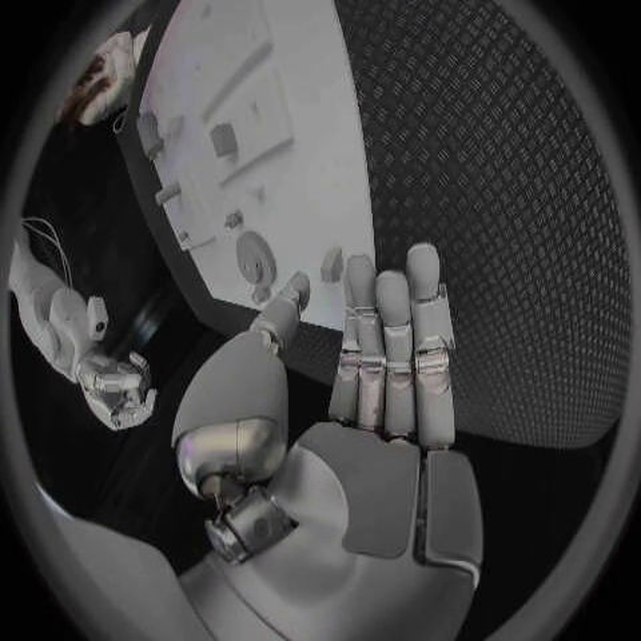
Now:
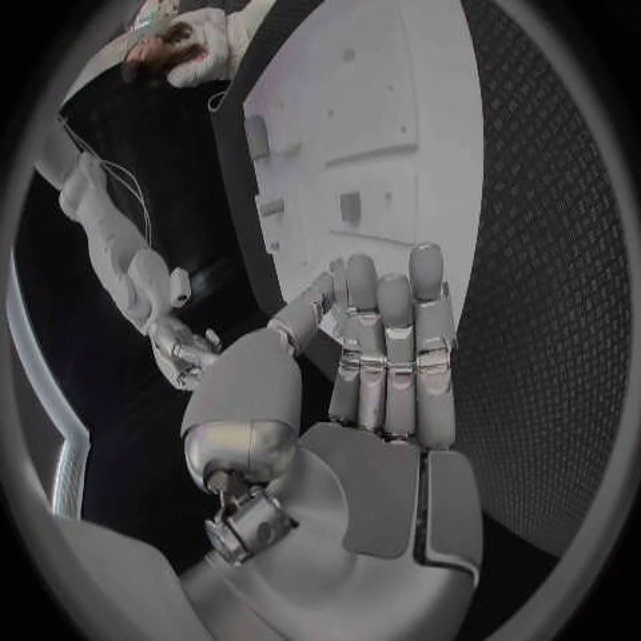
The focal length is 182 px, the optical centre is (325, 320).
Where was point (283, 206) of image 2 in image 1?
[179, 187]
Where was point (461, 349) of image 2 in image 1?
[384, 238]
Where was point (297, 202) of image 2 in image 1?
[189, 175]
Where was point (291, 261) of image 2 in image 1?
[202, 245]
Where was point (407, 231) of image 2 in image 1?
[279, 128]
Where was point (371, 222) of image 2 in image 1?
[246, 145]
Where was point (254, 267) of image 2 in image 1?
[182, 278]
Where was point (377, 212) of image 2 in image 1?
[248, 131]
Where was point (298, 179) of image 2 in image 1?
[186, 152]
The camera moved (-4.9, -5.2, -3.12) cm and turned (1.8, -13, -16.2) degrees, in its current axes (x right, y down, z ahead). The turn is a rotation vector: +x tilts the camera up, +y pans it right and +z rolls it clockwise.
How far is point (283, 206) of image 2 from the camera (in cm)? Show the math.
In image 1: (179, 187)
Lens distortion: too large to triangulate
Estimated depth ≈ 25.9 cm
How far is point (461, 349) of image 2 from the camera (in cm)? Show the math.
In image 1: (384, 238)
Lens distortion: too large to triangulate
Estimated depth ≈ 15.2 cm
